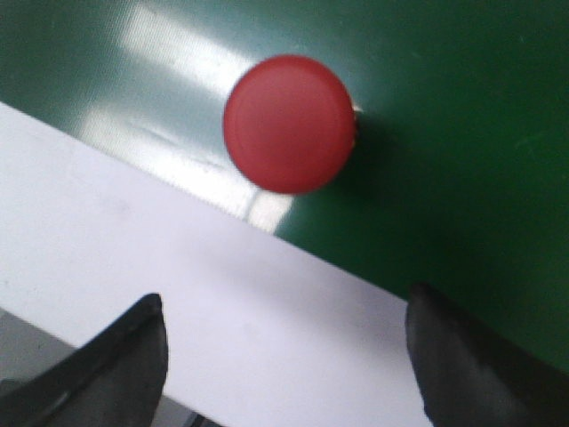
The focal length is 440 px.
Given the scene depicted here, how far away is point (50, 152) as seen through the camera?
0.921 feet

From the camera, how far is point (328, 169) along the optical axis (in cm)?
10.7

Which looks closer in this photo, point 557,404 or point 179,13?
point 557,404

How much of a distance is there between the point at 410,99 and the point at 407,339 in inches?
4.33

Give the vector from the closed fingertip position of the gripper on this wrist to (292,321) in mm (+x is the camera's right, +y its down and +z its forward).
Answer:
(4, 44, 166)

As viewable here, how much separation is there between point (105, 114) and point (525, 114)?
7.26 inches

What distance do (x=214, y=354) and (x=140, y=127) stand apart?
16.4cm

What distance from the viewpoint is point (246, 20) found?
19.1 cm

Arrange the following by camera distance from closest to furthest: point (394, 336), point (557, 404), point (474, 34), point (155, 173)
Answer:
point (557, 404)
point (474, 34)
point (155, 173)
point (394, 336)

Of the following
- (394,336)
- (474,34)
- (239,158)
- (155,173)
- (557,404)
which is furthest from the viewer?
(394,336)

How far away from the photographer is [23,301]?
0.979 ft

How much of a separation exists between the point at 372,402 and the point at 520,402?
24.2 centimetres

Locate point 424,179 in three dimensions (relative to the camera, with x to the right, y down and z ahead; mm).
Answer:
(63, -10, 193)

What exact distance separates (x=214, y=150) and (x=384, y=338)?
164 millimetres

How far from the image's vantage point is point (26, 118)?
0.279 m

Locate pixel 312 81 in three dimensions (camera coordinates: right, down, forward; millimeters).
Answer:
(7, -28, 103)

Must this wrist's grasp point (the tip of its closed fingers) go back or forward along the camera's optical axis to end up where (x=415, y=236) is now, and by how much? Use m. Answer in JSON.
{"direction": "forward", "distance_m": 0.080}

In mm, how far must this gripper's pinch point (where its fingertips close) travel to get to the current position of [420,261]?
101

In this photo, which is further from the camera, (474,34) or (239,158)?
(474,34)

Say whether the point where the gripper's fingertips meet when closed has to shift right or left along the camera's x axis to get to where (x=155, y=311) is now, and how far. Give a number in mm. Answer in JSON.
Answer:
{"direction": "left", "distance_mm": 33}

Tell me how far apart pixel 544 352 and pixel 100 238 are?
0.256 m

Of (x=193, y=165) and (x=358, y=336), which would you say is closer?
(x=193, y=165)

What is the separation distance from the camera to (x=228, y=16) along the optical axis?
0.191m

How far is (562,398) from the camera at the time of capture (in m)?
0.065

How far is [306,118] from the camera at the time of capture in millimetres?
104

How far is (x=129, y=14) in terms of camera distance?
0.196 meters

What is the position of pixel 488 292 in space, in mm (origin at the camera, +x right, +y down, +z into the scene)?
(93, 40, 198)
